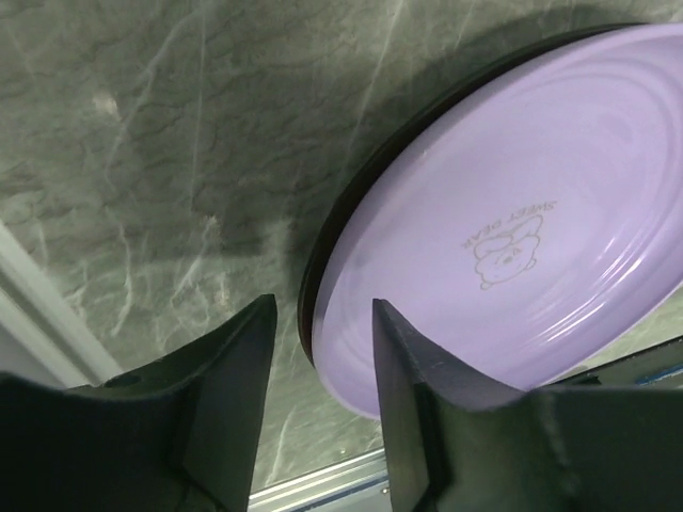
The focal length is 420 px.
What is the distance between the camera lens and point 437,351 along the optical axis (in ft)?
0.312

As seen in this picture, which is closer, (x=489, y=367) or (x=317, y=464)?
(x=489, y=367)

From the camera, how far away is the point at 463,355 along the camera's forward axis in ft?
0.758

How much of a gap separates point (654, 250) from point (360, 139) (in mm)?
170

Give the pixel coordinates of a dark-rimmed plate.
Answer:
(317, 267)

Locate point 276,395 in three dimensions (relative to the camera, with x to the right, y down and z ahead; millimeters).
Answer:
(-36, 78, 238)

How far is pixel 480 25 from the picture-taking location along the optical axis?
0.438 feet

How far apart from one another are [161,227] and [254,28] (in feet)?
0.238

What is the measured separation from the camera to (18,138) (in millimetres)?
114

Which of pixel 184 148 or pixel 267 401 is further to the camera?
pixel 267 401

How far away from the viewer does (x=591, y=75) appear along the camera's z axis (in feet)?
0.440

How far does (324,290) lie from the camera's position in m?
0.135

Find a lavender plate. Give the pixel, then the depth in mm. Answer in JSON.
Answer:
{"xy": [512, 213], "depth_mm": 174}

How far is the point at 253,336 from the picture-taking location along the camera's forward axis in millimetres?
110

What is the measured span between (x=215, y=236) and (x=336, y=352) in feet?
0.233

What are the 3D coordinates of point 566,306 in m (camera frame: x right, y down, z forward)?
(0.126, 0.027, 0.230)

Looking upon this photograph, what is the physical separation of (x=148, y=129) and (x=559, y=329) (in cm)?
22.9

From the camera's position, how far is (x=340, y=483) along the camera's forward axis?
1.164 feet
